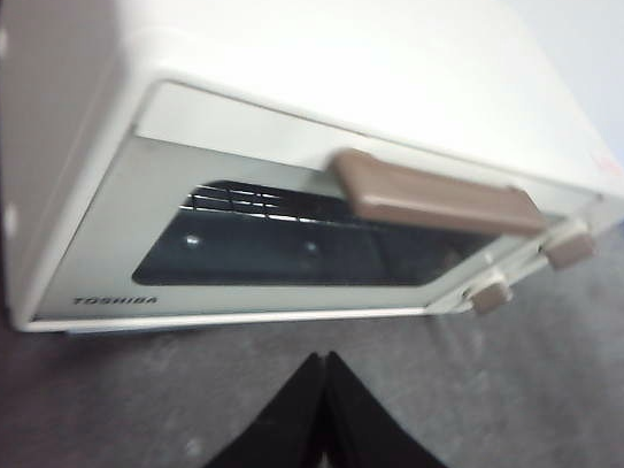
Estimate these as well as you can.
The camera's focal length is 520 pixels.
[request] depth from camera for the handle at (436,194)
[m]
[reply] 0.220 m
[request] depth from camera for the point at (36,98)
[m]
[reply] 0.226 m
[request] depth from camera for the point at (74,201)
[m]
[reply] 0.186 m
